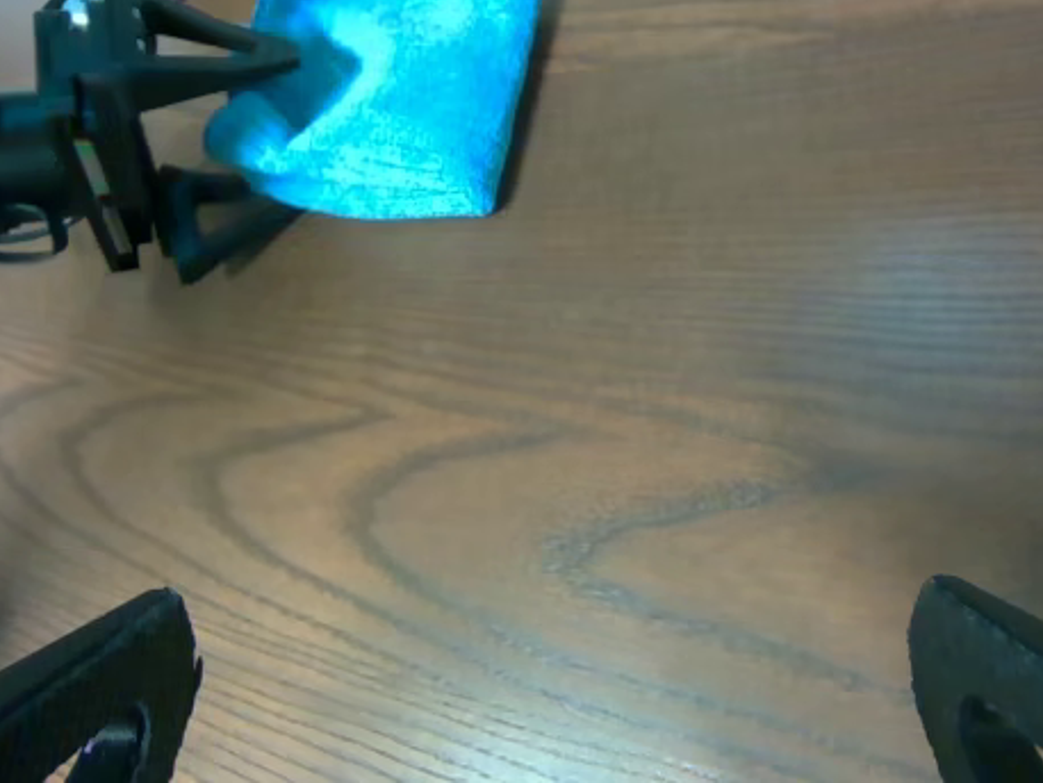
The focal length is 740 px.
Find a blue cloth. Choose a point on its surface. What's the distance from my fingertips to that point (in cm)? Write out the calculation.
Where the fingertips would meet: pixel (533, 641), depth ≈ 9.5 cm
Blue cloth: pixel (367, 137), depth ≈ 32.5 cm
Ahead = object depth - fingertip depth = 32.5 - 9.5 = 23.0 cm
Right of the fingertips ≈ -7.4 cm
Down from the fingertips ≈ -13.7 cm
Distance = √(ahead² + right² + down²) = √(23.0² + (-7.4)² + (-13.7)²) = 27.8 cm
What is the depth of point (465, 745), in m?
0.25
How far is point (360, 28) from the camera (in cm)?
35.6
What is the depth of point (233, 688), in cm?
29.6
